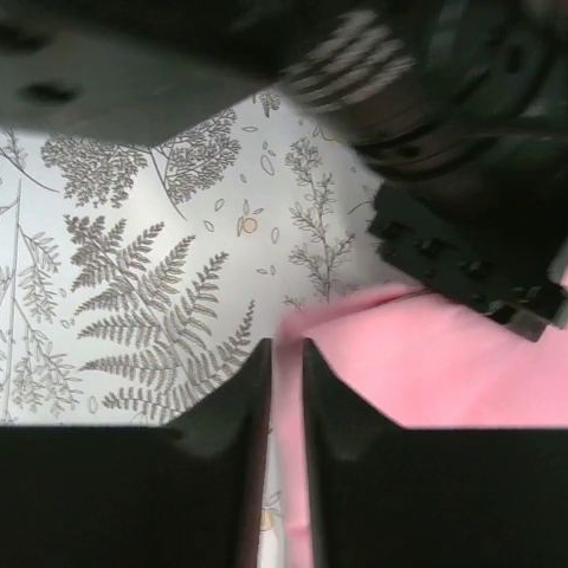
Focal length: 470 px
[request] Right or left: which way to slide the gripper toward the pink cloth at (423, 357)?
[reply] Going by the photo, right.
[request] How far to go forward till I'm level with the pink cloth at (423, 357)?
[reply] About 36 millimeters along the axis.
